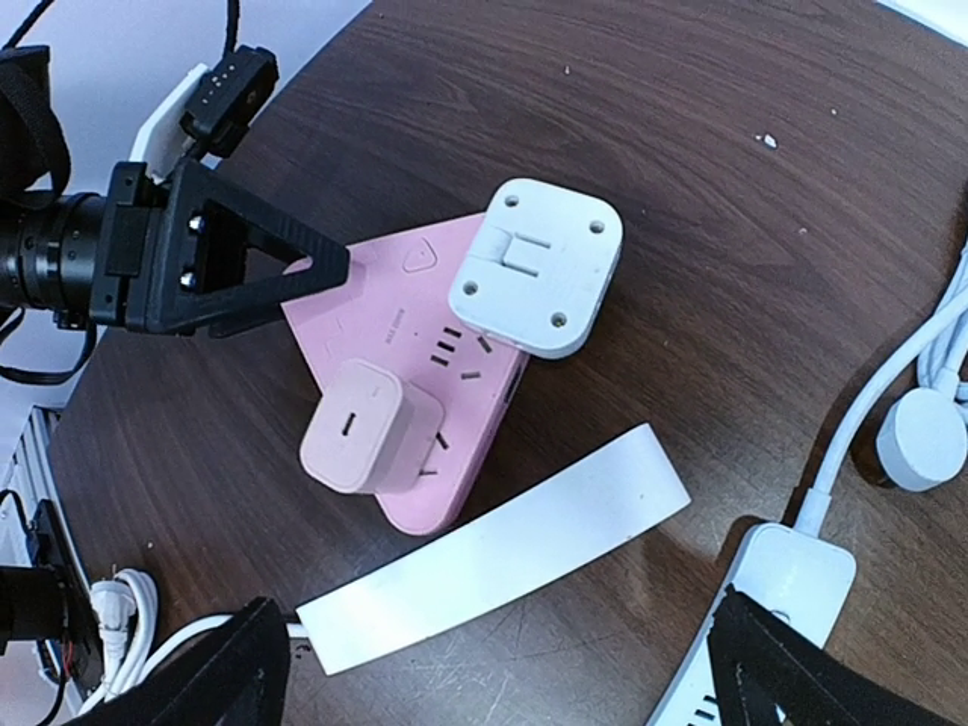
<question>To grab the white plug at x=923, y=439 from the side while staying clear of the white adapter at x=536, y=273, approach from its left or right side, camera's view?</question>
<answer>Right.</answer>
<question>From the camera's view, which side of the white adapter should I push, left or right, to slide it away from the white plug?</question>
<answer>Right.</answer>
